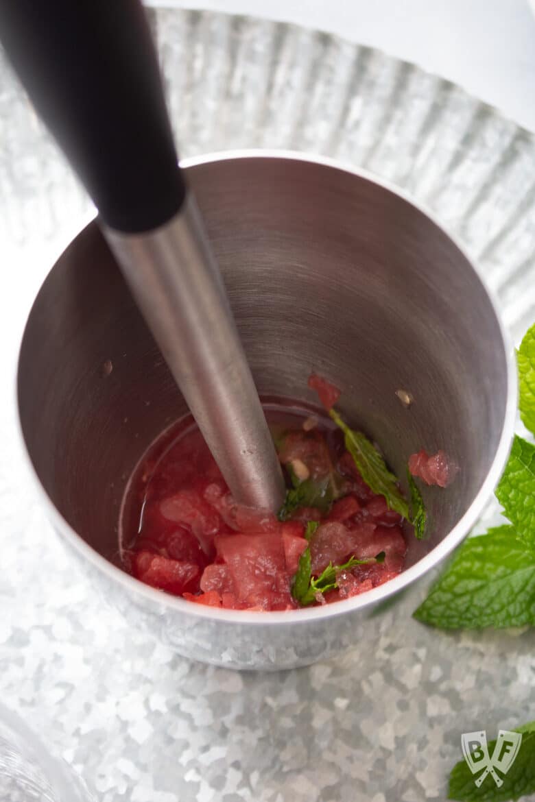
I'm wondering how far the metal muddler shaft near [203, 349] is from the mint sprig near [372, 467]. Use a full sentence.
The distance of the mint sprig near [372, 467] from the metal muddler shaft near [203, 349] is about 0.088 m.

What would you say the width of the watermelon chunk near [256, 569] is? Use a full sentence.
The estimated width of the watermelon chunk near [256, 569] is 0.020 m.

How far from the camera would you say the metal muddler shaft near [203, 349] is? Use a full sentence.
In camera coordinates, the metal muddler shaft near [203, 349] has a depth of 0.236 m.

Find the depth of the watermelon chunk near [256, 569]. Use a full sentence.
In this image, the depth of the watermelon chunk near [256, 569] is roughly 0.290 m.

